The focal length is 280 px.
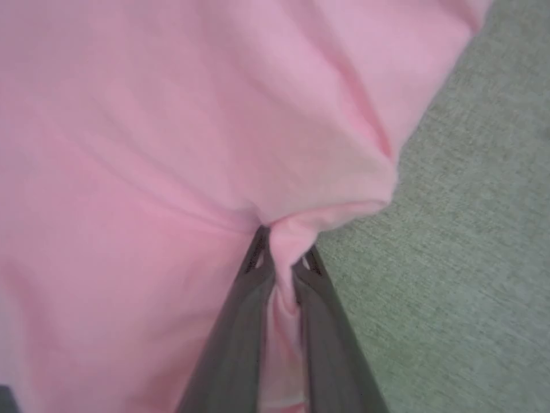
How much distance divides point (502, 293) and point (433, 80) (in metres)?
0.076

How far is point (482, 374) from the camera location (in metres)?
0.095

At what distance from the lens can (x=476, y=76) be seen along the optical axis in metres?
0.098

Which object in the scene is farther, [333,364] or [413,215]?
[413,215]

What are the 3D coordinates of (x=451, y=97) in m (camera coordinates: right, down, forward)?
(0.062, -0.038, 0.098)

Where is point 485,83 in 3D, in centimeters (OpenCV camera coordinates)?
(7.4, -4.3, 9.8)

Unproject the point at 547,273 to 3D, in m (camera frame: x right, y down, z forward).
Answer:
(0.093, 0.023, 0.094)

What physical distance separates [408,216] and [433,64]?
5.3 centimetres

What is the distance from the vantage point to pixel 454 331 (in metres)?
0.096

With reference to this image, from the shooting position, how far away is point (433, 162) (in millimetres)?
98

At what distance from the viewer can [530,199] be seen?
0.313ft

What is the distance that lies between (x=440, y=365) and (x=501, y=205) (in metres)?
0.058

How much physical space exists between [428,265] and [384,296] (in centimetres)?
1.8

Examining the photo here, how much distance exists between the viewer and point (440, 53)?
0.096m

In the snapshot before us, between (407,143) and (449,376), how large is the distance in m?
0.081

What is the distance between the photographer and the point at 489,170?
0.317 feet

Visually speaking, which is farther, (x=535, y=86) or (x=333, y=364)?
(x=535, y=86)

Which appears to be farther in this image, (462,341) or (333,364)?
(462,341)

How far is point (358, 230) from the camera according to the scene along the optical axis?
9.8 centimetres

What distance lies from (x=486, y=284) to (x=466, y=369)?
30mm

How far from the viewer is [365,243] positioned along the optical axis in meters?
0.098
